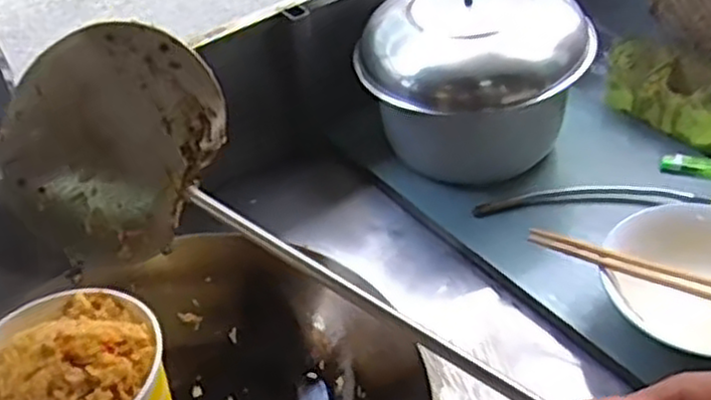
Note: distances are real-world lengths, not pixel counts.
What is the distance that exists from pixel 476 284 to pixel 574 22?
276mm

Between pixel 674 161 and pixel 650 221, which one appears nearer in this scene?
pixel 650 221

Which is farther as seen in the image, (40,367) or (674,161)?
(674,161)

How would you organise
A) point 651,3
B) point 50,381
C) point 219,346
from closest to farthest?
point 50,381
point 219,346
point 651,3

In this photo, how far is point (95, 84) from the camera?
1.341 ft

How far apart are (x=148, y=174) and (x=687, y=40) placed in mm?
667

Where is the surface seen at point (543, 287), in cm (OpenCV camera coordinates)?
(17.9, 8.4, 71.1)

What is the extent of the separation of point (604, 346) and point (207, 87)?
43.4cm

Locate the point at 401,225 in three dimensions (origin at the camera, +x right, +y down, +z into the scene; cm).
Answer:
(5.0, 2.8, 80.9)

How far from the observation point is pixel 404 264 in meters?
0.77

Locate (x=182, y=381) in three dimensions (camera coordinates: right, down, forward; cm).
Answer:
(-15.1, 15.8, 65.2)

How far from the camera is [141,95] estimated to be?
412mm

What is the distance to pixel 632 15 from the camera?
0.89 m

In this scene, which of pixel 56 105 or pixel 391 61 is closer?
pixel 56 105

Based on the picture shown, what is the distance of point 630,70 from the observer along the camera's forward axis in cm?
84.5

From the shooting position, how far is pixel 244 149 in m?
0.85

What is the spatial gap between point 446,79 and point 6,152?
0.46 metres

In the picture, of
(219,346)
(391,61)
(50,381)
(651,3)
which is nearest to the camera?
(50,381)

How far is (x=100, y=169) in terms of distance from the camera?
41.9 centimetres

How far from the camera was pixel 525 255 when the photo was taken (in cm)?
73.9

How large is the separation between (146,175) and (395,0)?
42.0cm

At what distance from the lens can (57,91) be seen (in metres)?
0.41

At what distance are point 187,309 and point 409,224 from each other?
0.26m
